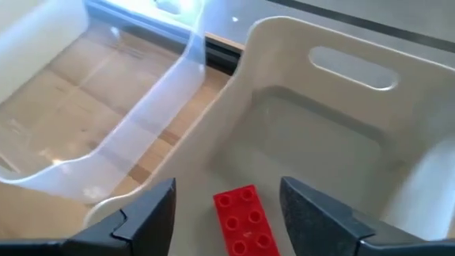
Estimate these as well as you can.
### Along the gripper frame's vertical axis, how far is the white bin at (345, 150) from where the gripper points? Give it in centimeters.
down 2.3 cm

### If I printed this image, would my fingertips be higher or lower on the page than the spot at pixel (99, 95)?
lower

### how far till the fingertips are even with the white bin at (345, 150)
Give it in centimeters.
9.7 cm

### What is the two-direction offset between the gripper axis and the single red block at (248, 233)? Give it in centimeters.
right 1.5 cm, down 5.2 cm

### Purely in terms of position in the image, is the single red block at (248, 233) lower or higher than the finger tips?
lower

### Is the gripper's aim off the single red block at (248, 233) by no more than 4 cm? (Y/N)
N

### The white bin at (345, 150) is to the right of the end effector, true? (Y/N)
Y

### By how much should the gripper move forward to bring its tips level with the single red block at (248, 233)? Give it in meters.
0.033 m

